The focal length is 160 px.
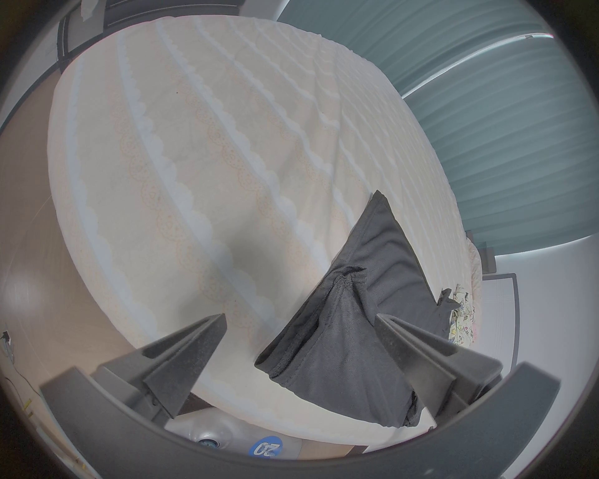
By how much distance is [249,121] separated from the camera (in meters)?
0.151

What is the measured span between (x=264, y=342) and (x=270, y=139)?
203 millimetres

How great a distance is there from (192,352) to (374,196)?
0.885 ft

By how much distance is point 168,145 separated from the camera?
0.106 metres

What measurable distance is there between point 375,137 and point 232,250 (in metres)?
0.364

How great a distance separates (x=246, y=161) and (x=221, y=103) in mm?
84

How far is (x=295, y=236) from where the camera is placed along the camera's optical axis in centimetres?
15.7

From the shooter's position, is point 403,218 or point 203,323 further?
point 403,218

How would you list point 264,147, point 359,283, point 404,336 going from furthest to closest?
point 359,283, point 264,147, point 404,336

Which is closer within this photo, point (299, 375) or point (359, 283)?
point (299, 375)

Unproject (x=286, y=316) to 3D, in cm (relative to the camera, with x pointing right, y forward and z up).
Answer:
(-1.1, 13.8, -6.9)

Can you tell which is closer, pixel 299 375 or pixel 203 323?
pixel 203 323

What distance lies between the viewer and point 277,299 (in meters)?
0.137

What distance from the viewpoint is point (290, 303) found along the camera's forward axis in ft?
0.469

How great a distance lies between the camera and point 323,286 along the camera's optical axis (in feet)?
0.523

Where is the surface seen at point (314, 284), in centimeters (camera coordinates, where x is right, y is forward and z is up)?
(1.6, 15.9, -4.5)

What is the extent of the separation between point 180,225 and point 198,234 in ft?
0.053

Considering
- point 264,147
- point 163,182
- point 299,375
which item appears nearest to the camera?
point 163,182

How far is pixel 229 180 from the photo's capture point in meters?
0.132

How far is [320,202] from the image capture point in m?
0.180

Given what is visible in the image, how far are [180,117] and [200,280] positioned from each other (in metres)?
0.155

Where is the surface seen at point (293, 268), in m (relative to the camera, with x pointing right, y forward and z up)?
(-0.005, 0.150, -0.027)

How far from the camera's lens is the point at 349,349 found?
16.1cm
